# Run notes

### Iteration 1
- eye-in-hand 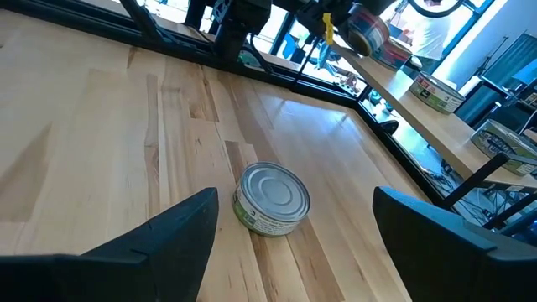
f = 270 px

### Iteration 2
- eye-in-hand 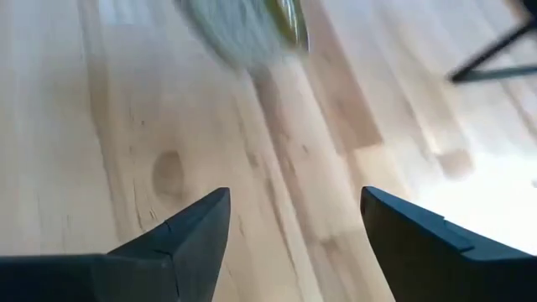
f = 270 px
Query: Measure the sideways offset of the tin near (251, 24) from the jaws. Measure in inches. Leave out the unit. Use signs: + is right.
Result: -1.1
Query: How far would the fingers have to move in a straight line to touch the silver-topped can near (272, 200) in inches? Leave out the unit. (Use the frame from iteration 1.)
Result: 7.3
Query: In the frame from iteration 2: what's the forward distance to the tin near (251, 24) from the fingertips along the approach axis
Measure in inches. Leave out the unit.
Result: 5.3
